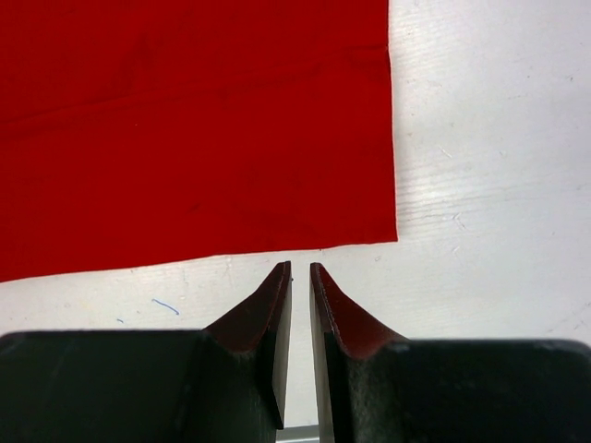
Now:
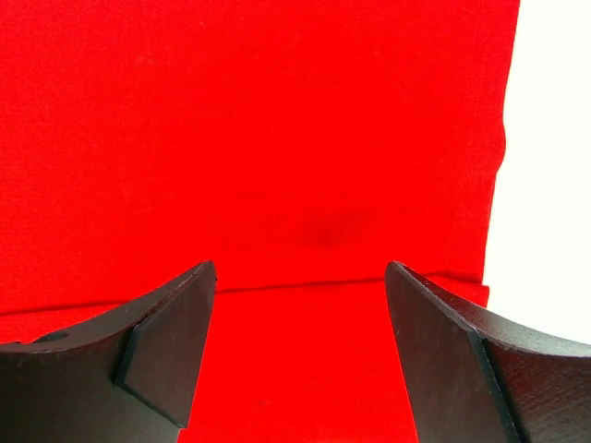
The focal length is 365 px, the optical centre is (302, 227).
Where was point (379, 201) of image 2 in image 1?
out of view
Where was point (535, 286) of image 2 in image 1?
[442, 58]
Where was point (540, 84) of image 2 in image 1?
out of view
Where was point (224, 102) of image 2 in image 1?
out of view
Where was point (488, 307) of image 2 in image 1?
[397, 86]
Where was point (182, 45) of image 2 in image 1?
out of view
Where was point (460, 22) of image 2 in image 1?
out of view
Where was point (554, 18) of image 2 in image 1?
out of view
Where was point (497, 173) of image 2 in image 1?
out of view
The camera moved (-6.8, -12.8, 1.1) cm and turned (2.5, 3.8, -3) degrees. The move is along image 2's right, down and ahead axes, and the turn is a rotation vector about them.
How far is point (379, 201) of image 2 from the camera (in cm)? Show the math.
Same point in image 1: out of view, so can't triangulate
Estimated depth ≈ 21.3 cm
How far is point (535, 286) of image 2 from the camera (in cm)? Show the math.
Same point in image 1: (442, 58)
Lens distortion: small
Without the rotation = (442, 58) rotated by (-2.5, -3.8, 3) degrees = (420, 87)
Parallax in y = 87 − 286 = -199 px
Pixels from centre = 87 − 227 = -140 px
Depth = (focal length × move down − pixels from centre × move ahead) ÷ parallax = (365 × (-12.8) − (-140) × 1.1) ÷ (-199) = (-4672 − (-154)) ÷ (-199) = -4518 ÷ (-199) = 22.7 cm
